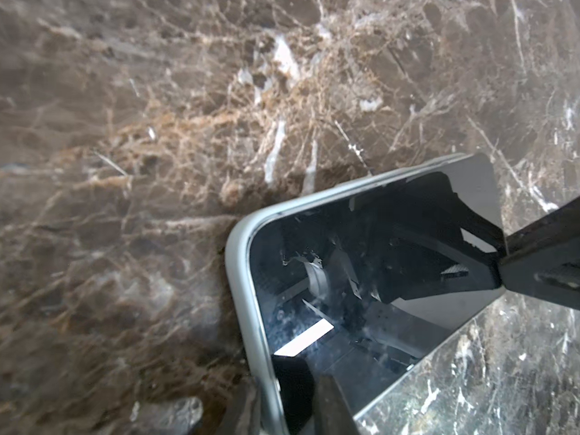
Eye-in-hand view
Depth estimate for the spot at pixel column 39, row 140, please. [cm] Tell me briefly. 7.3 cm or so.
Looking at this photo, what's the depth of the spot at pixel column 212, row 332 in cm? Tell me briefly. 9.3 cm or so.
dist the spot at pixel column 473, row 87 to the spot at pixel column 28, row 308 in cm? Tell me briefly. About 23.5 cm apart.
